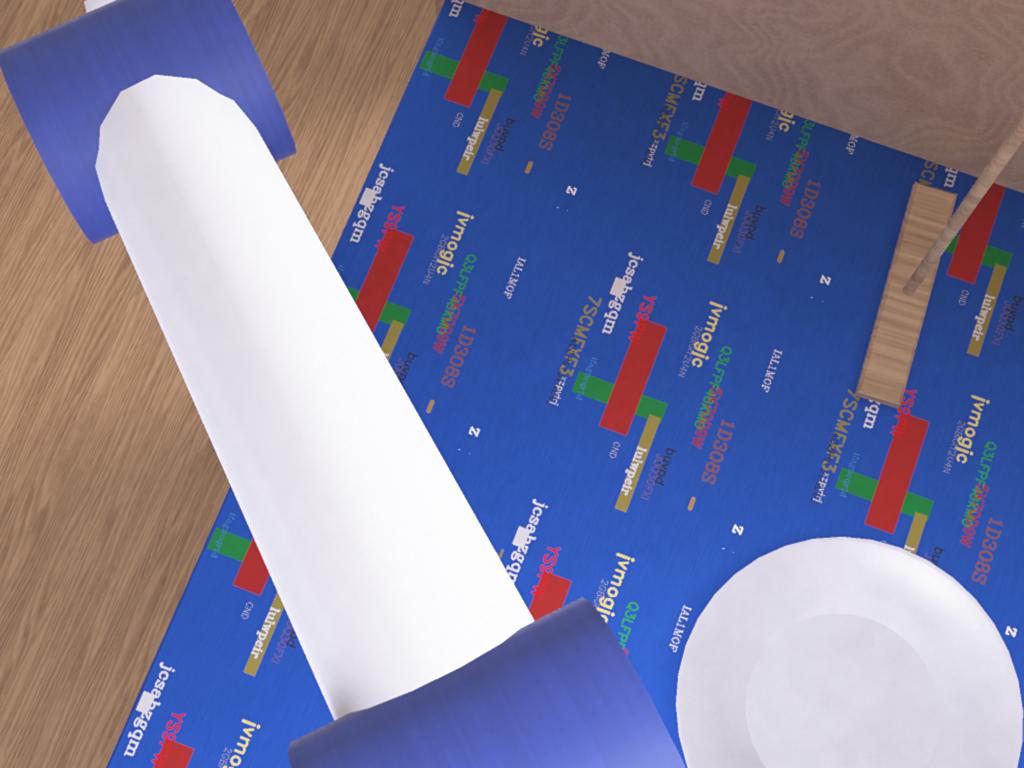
The z-distance from the camera to pixel (989, 733) is 40 inches.
Pixel (605, 376) appears at a camera distance of 43 inches.
The estimated depth of pixel (929, 649) from the camera is 41 inches.
The depth of pixel (106, 176) is 27 inches.
Seen from the camera, pixel (1006, 721) lies at a depth of 40 inches.
The depth of pixel (794, 728) is 40 inches.
The distance between the camera and pixel (790, 454) comes out to 42 inches.
